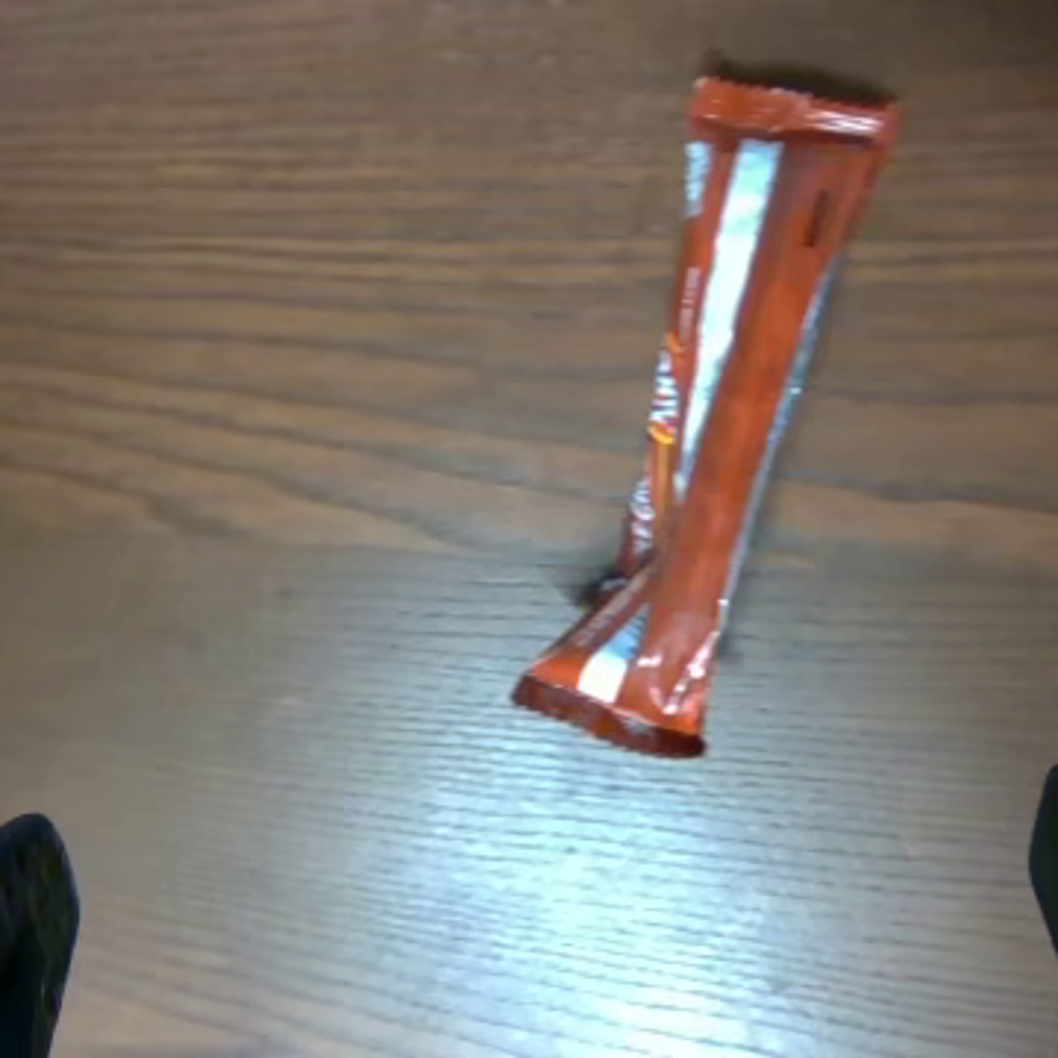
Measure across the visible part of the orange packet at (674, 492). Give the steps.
Physical span ≈ 17.6 cm
Edges: (600, 735), (799, 92)
Span in the image = √((799 - 600)² + (735 - 92)²) = 673 px
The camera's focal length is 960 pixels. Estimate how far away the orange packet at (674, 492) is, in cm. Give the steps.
Distance from the camera = focal length × physical span / span in the image = 960 × 17.6 / 673 = 25.1 cm
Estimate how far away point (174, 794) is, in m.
0.327
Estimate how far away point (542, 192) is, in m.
0.268
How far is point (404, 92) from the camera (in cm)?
27.2
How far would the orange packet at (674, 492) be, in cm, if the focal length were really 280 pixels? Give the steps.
Distance from the camera = focal length × physical span / span in the image = 280 × 17.6 / 673 = 7.3 cm
